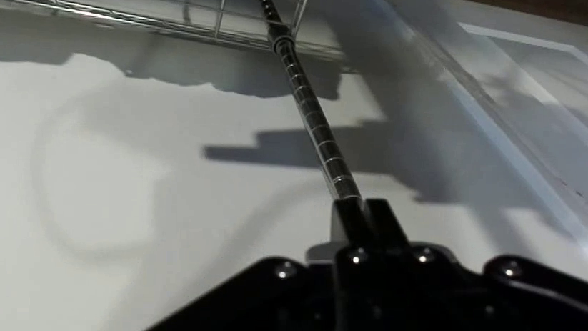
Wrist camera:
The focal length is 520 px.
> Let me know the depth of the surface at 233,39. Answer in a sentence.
Seen from the camera, the surface at 233,39 lies at a depth of 0.717 metres.
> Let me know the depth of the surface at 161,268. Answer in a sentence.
Seen from the camera, the surface at 161,268 lies at a depth of 0.370 metres.
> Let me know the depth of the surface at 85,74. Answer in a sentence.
Seen from the camera, the surface at 85,74 lies at a depth of 0.557 metres.
